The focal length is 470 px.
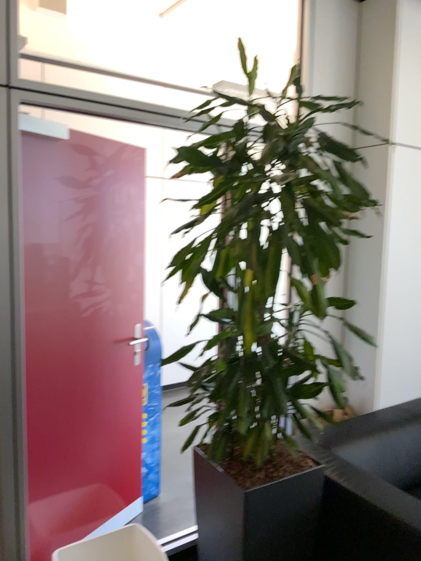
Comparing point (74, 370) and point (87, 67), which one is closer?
point (74, 370)

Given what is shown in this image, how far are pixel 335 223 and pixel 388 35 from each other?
1581 millimetres

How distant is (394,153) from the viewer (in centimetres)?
264

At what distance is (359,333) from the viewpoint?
2.73m

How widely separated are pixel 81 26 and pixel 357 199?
132 inches

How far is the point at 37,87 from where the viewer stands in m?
1.81

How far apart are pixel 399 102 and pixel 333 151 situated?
56.0 inches

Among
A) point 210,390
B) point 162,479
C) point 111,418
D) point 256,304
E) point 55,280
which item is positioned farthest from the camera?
point 162,479

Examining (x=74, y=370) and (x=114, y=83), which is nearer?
(x=74, y=370)

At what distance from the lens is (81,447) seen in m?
2.34

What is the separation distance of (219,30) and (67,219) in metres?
3.26

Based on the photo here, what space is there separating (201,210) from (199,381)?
2.12 feet

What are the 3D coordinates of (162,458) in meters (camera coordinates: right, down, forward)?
(-0.35, 1.34, 3.42)

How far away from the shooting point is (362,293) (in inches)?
107

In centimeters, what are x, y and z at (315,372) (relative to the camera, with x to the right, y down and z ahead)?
(42, 39, 185)

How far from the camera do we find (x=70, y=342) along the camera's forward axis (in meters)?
2.23

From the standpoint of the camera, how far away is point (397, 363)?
284 cm

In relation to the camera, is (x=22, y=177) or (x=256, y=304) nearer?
(x=256, y=304)

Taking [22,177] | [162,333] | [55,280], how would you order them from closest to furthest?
[22,177], [55,280], [162,333]

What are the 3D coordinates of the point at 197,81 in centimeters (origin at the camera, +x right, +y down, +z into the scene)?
(-12, -190, 462)

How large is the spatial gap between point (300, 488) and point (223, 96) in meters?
1.53

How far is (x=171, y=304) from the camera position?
15.3ft

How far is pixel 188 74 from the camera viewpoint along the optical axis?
179 inches
